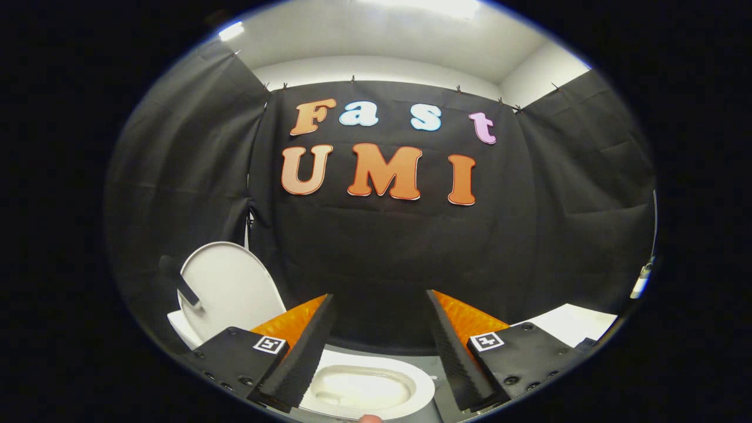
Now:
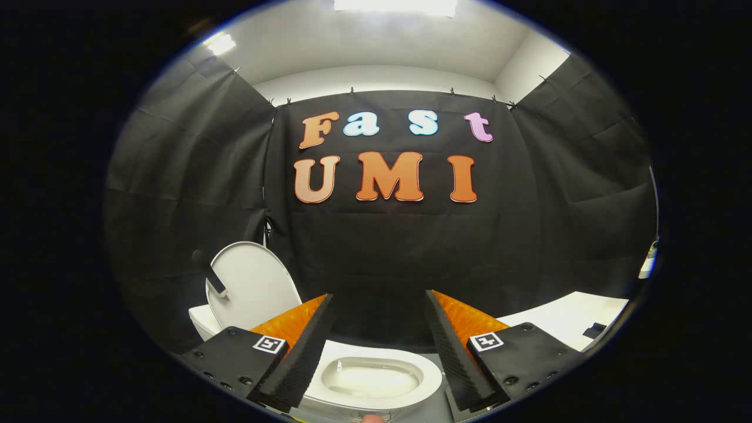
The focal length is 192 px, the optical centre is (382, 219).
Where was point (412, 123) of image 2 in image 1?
[414, 117]
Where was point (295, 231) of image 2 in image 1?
[279, 225]
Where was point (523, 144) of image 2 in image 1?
[525, 150]
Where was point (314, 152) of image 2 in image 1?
[305, 140]
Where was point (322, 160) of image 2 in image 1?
[313, 148]
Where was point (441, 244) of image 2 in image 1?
[434, 247]
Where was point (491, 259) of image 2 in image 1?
[483, 265]
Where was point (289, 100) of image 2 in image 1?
[285, 84]
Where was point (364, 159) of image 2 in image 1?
[359, 151]
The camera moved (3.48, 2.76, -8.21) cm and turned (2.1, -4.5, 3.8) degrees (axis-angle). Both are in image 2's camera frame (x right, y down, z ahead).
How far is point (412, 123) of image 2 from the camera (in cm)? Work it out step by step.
Same point in image 1: (414, 117)
Lens distortion: too large to triangulate
Estimated depth ≈ 114.5 cm
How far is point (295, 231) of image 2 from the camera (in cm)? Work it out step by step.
Same point in image 1: (279, 225)
Lens distortion: too large to triangulate
Estimated depth ≈ 124.9 cm
